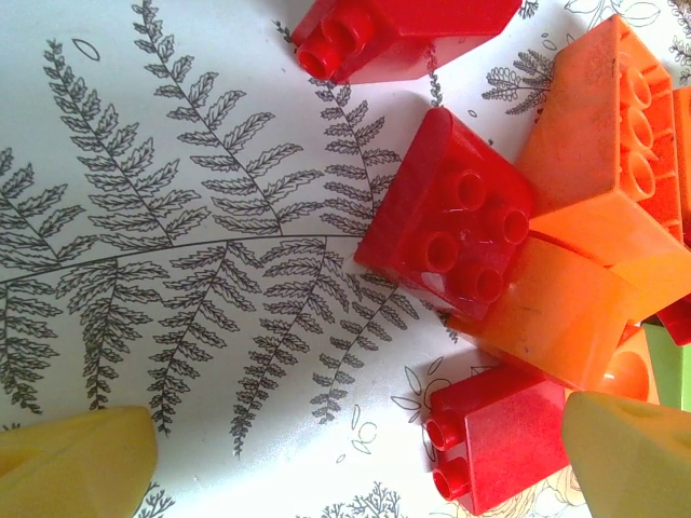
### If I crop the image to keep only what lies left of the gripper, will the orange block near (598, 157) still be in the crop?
No.

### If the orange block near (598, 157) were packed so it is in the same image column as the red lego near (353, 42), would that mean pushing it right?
No.

